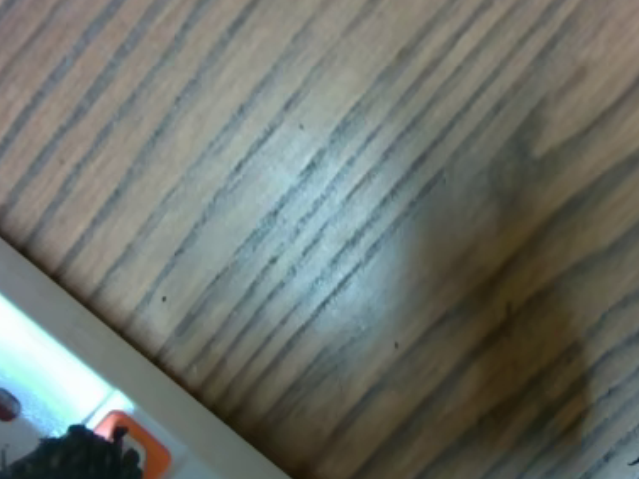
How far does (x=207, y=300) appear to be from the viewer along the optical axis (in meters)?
0.13

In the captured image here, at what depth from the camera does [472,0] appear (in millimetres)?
114

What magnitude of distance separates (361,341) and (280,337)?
18 mm

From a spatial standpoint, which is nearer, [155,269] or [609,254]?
[609,254]

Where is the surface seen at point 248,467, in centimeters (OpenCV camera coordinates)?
(-1.4, 4.7, 11.4)

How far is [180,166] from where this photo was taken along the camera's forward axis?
0.13m

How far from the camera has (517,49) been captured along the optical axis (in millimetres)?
112

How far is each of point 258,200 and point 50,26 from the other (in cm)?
6.3

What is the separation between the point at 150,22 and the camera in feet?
0.42

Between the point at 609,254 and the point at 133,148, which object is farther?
the point at 133,148

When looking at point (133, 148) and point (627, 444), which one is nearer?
point (627, 444)

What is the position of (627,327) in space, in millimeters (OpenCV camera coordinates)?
(65, 19, 108)

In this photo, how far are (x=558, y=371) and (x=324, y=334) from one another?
51 mm

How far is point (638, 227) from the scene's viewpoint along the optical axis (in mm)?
108

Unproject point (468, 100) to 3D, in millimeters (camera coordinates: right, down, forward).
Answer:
(32, -29, 115)

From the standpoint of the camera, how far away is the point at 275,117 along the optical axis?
4.86 inches

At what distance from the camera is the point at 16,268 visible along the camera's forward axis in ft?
0.42

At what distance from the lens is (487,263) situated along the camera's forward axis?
0.375 ft

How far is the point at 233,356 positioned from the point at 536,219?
73mm

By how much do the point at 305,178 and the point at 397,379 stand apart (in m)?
0.05
